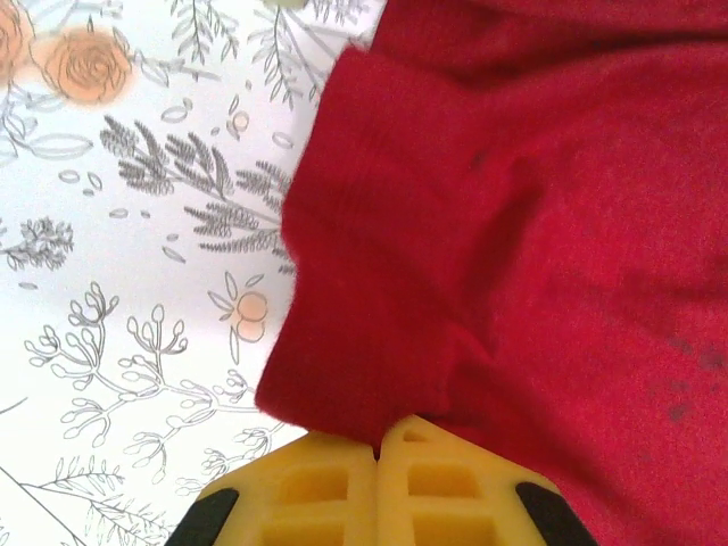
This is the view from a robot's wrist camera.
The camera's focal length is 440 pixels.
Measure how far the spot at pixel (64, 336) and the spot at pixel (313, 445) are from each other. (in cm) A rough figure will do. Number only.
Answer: 12
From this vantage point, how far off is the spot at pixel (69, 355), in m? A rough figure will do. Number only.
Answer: 0.15
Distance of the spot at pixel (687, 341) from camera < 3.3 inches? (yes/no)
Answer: no
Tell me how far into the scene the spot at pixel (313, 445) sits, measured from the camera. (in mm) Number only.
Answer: 77
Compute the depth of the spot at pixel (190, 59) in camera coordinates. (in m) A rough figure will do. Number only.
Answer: 0.16
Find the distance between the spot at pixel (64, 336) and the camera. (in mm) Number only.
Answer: 152
